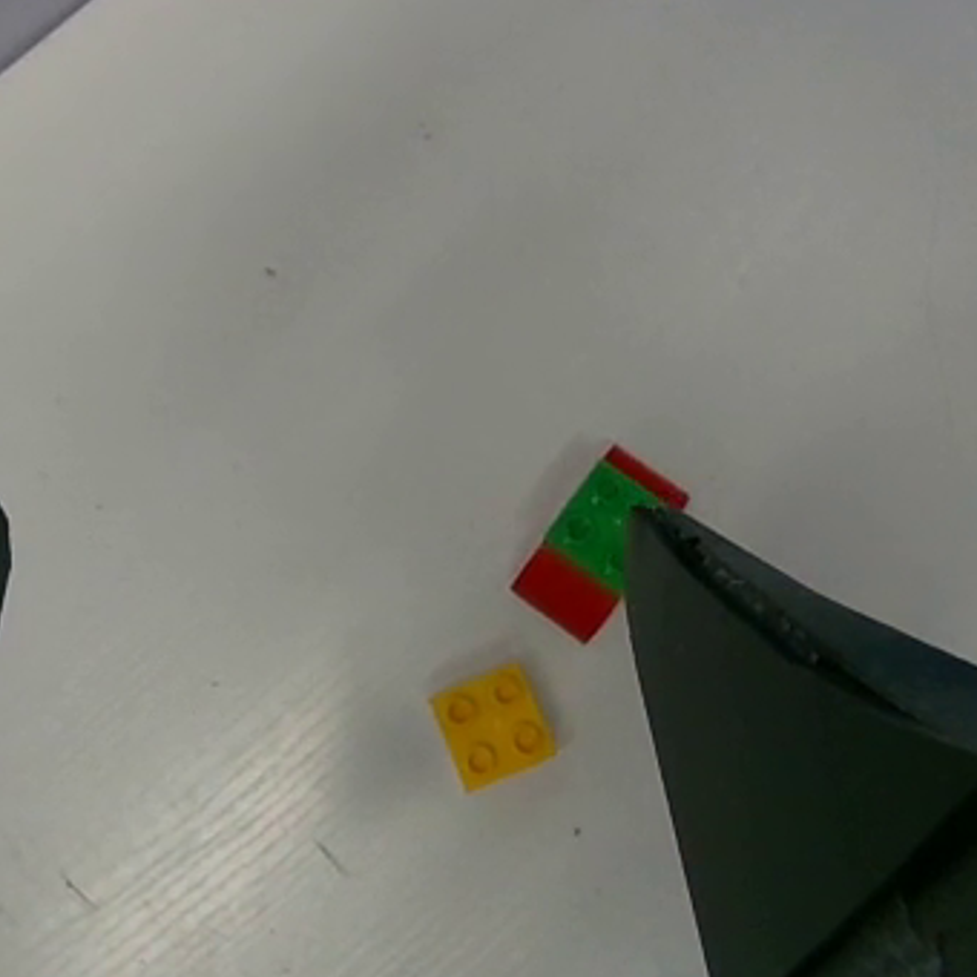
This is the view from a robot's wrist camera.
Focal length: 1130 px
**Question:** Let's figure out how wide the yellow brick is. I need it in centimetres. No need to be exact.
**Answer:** 3 centimeters

